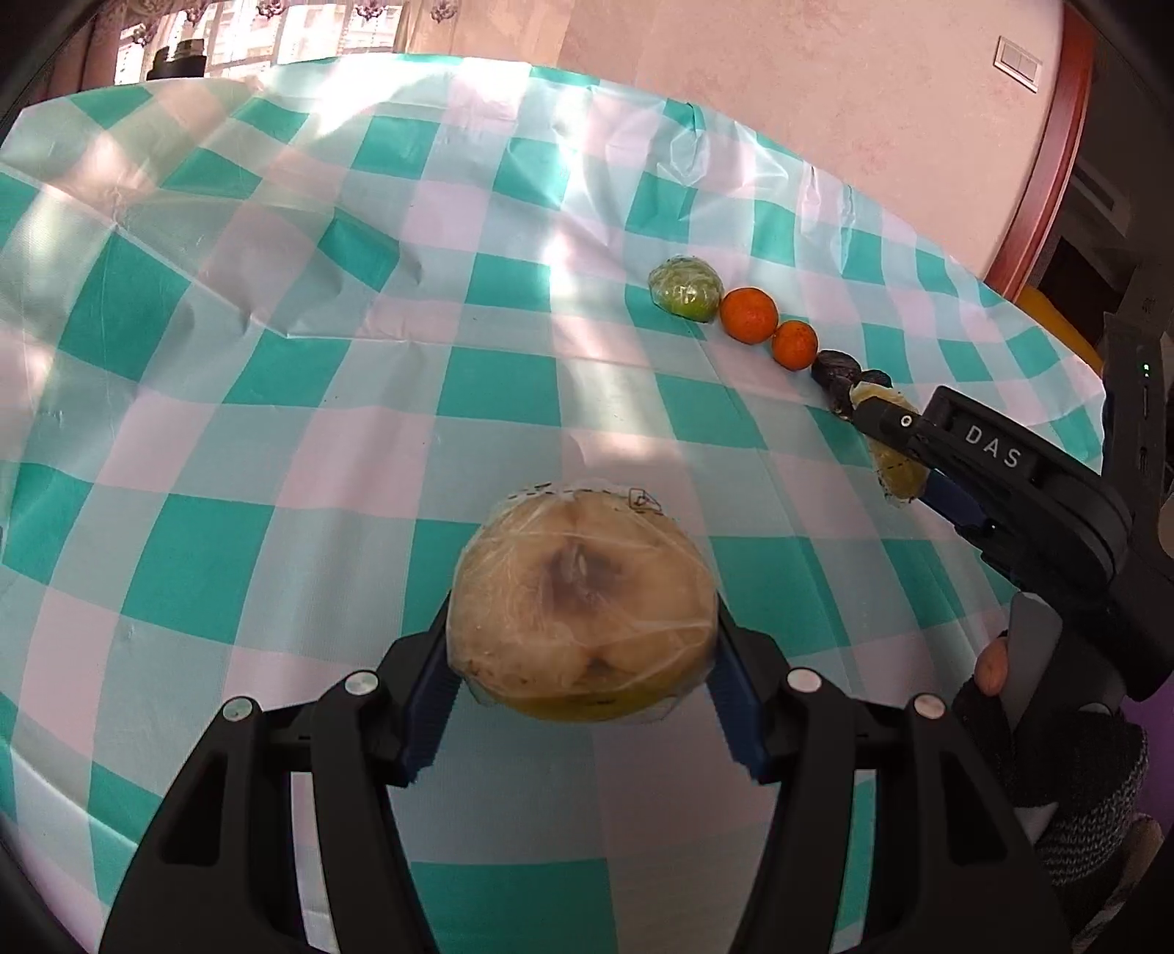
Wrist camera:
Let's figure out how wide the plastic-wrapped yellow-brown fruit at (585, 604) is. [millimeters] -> To fit around the plastic-wrapped yellow-brown fruit at (585, 604), the fingers should spread 59 mm.
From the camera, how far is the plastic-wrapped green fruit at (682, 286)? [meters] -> The distance between the lens and the plastic-wrapped green fruit at (682, 286) is 0.303 m.
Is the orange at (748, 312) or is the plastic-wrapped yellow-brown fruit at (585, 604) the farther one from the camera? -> Of the orange at (748, 312) and the plastic-wrapped yellow-brown fruit at (585, 604), the more remote from the camera is the orange.
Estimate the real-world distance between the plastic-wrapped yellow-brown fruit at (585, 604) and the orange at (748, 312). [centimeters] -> Between the plastic-wrapped yellow-brown fruit at (585, 604) and the orange at (748, 312), the distance is 28.0 cm.
